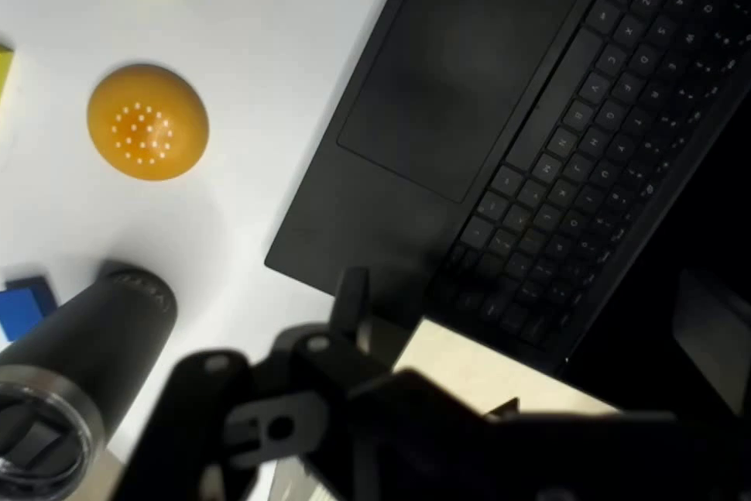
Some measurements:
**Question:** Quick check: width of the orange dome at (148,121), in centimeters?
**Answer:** 6.9 cm

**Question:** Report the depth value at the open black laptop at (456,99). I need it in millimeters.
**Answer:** 348 mm

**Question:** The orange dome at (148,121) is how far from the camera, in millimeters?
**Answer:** 335 mm

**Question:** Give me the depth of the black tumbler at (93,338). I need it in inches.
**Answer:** 11.7 in

